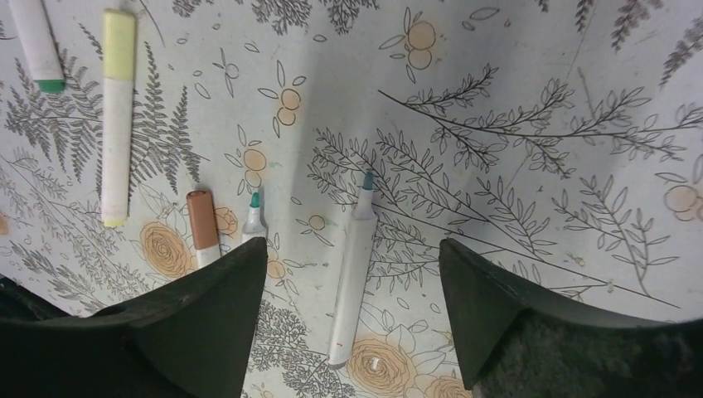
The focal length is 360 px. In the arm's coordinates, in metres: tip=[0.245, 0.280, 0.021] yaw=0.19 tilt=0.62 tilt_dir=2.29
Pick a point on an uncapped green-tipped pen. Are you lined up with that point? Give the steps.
Uncapped green-tipped pen: at (252, 217)
Spot straight below the gripper: (366, 228)
Gap right in the picture ≈ -0.058 m
Gap up in the picture ≈ -0.001 m
Picture right, in the arm's axes = (cos(yaw), sin(yaw)) = (cos(0.19), sin(0.19)) = (0.982, 0.189)
Picture up, in the arm's axes = (-sin(yaw), cos(yaw)) = (-0.189, 0.982)
Move = gap right × picture right + gap up × picture up = -0.058 × (0.982, 0.189) + (-0.001) × (-0.189, 0.982) = (-0.057, -0.012) m
Goal = tip + move = (0.245, 0.280) + (-0.057, -0.012) = (0.188, 0.268) m
Length of the move = √((-0.057)² + (-0.012)²) = 0.058 m
Lined up (within 0.02 m)? 0.058 ≥ 0.02, so no
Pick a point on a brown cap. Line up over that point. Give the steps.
Brown cap: at (201, 217)
Spot straight below the gripper: (366, 228)
Gap right in the picture ≈ -0.091 m
Gap up in the picture ≈ -0.005 m, ignoring height (the point only appears above the landing spot because of the viewpoint)
Picture right, in the arm's axes = (cos(yaw), sin(yaw)) = (cos(0.19), sin(0.19)) = (0.982, 0.189)
Picture up, in the arm's axes = (-sin(yaw), cos(yaw)) = (-0.189, 0.982)
Move = gap right × picture right + gap up × picture up = -0.091 × (0.982, 0.189) + (-0.005) × (-0.189, 0.982) = (-0.088, -0.022) m
Goal = tip + move = (0.245, 0.280) + (-0.088, -0.022) = (0.157, 0.258) m
Length of the move = √((-0.088)² + (-0.022)²) = 0.091 m
Already lined up (within 0.02 m)? 0.091 ≥ 0.02, so no
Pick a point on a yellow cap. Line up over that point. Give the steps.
Yellow cap: at (118, 42)
Spot straight below the gripper: (366, 228)
Gap right in the picture ≈ -0.123 m
Gap up in the picture ≈ 0.082 m
Picture right, in the arm's axes = (cos(yaw), sin(yaw)) = (cos(0.19), sin(0.19)) = (0.982, 0.189)
Picture up, in the arm's axes = (-sin(yaw), cos(yaw)) = (-0.189, 0.982)
Move = gap right × picture right + gap up × picture up = -0.123 × (0.982, 0.189) + 0.082 × (-0.189, 0.982) = (-0.136, 0.057) m
Goal = tip + move = (0.245, 0.280) + (-0.136, 0.057) = (0.109, 0.337) m
Length of the move = √((-0.136)² + 0.057²) = 0.147 m
Already lined up (within 0.02 m)? 0.147 ≥ 0.02, so no
